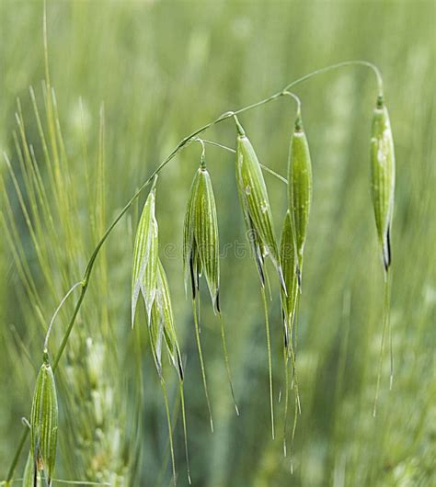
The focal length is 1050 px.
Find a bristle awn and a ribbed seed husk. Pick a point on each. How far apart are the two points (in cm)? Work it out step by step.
Bristle awn: pixel (269, 361), depth ≈ 15.0 cm
Ribbed seed husk: pixel (382, 175), depth ≈ 15.6 cm
Gap across the image ≈ 3.2 cm
Depth gap = 15.6 - 15.0 = 0.6 cm
Distance = √(gap across the image² + depth gap²) = √(3.2² + 0.6²) = 3.3 cm
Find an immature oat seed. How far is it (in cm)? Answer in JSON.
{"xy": [44, 423], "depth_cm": 15.8}
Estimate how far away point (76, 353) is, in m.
0.201
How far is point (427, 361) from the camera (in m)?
0.228
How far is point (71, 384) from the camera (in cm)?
20.0
